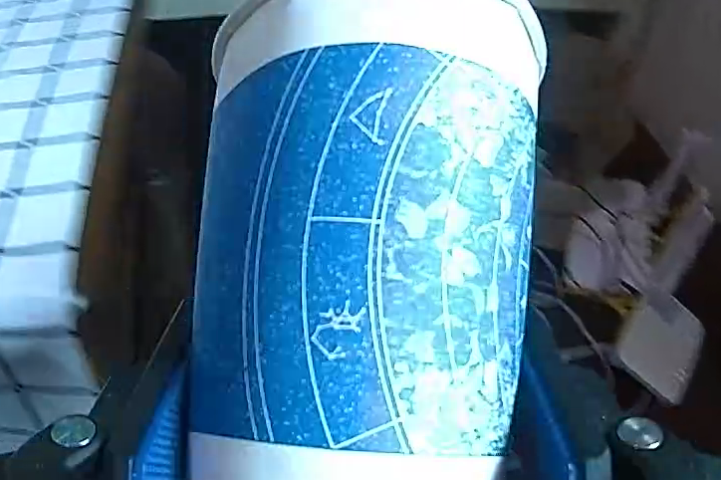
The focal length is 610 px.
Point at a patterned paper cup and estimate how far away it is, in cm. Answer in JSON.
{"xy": [370, 157], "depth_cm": 8.6}
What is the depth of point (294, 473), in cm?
7.4
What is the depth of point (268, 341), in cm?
8.1
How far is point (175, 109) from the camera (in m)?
0.749
